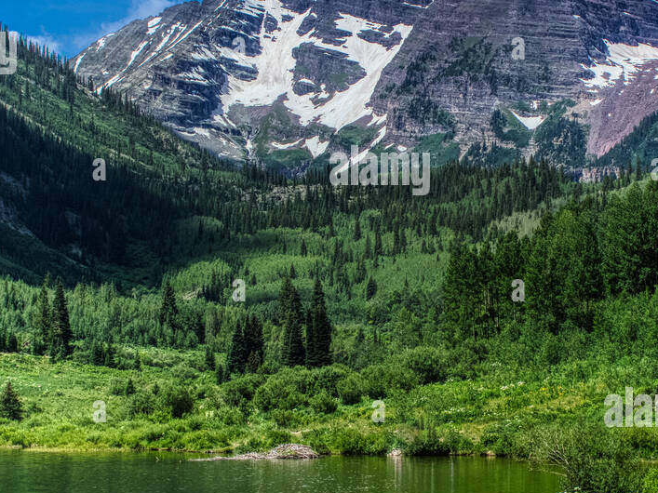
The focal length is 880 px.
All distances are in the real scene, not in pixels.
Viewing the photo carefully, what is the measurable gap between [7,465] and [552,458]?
41.3 m

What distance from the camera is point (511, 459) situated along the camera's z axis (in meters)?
65.0

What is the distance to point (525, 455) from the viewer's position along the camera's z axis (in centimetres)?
6488

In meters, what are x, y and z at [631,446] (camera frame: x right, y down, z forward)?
(17.16, 11.31, 49.26)

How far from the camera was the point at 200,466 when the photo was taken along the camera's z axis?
6568 centimetres

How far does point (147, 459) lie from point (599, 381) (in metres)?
39.8

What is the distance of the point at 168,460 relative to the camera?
70.2 metres

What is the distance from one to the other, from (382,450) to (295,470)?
10.8 m

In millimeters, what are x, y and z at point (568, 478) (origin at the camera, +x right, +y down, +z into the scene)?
(11585, 11216, 42250)

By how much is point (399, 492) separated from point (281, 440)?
92.6 feet

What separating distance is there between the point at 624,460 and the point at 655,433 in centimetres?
1293

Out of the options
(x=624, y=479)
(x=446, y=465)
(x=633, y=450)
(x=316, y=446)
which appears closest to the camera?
(x=624, y=479)

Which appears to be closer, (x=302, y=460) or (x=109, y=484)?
(x=109, y=484)

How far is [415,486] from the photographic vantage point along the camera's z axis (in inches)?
2028

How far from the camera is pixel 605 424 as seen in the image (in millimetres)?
56425

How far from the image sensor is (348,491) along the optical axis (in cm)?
5108

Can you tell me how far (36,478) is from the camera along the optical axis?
193 ft

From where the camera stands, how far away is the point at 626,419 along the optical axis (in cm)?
6094

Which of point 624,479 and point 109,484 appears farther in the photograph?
point 109,484

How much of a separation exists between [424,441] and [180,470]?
746 inches

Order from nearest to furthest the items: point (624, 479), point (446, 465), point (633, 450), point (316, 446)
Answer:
point (624, 479)
point (633, 450)
point (446, 465)
point (316, 446)

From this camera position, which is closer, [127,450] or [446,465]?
[446,465]

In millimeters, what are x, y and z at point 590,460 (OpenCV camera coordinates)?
(12260, 10035, 40820)
